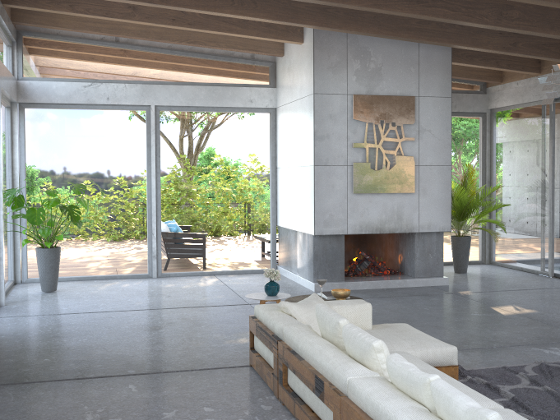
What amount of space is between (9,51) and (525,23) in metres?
7.20

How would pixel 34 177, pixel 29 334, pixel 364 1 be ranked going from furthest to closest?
pixel 34 177, pixel 364 1, pixel 29 334

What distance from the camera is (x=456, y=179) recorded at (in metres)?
12.7

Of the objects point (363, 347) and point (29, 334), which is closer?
point (363, 347)

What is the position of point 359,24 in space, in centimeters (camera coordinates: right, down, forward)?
(102, -237, 926)

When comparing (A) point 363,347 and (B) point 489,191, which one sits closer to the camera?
(A) point 363,347

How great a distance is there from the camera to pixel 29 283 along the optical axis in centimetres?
1097

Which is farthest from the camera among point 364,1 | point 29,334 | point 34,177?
point 34,177

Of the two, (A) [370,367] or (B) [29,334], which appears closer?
(A) [370,367]

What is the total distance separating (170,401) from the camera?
5114mm

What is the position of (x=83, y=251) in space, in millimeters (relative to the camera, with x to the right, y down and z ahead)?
(-2998, 639, 11230)

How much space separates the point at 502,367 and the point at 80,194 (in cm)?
718

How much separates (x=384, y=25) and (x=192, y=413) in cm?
613

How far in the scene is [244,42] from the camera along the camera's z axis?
36.5 feet

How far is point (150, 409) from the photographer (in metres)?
4.94

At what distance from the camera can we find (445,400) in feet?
10.0

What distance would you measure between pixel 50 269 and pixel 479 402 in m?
7.29

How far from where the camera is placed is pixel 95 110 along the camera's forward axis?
36.7 feet

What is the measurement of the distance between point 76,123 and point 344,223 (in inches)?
173

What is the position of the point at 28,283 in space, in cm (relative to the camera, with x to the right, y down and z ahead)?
(-374, 109, 1097)

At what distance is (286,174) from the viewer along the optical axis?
11252mm

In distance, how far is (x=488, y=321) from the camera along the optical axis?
25.4ft

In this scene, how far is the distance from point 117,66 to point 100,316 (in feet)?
14.9
